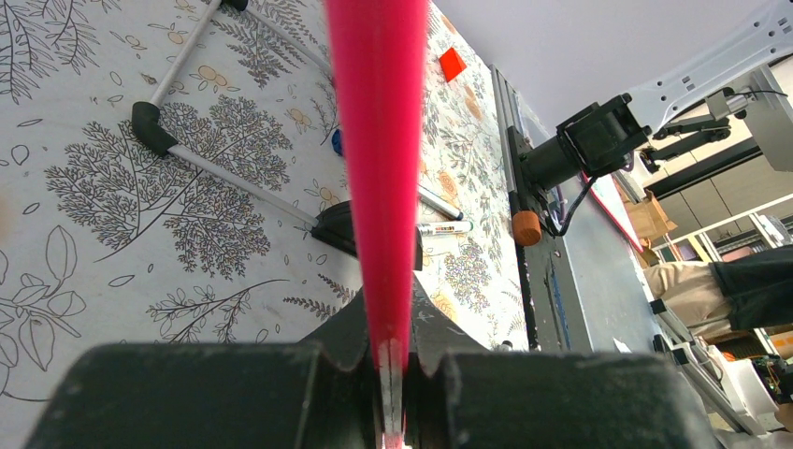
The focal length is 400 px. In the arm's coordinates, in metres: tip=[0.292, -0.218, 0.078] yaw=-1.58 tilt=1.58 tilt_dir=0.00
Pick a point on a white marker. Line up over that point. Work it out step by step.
White marker: at (447, 228)
Spot straight below the gripper: (289, 340)
Error right in the picture ≈ 0.122 m
Error up in the picture ≈ 0.138 m
Picture right, in the arm's axes = (cos(yaw), sin(yaw)) = (cos(-1.58), sin(-1.58)) = (-0.009, -1.000)
Picture up, in the arm's axes = (-sin(yaw), cos(yaw)) = (1.000, -0.009)
Move = error right × picture right + error up × picture up = 0.122 × (-0.009, -1.000) + 0.138 × (1.000, -0.009) = (0.137, -0.123) m
New position = tip + move = (0.292, -0.218) + (0.137, -0.123) = (0.429, -0.341) m
Length of the move = √(0.137² + (-0.123)²) = 0.184 m
Lined up before moving (within 0.02 m)? 0.184 ≥ 0.02, so no
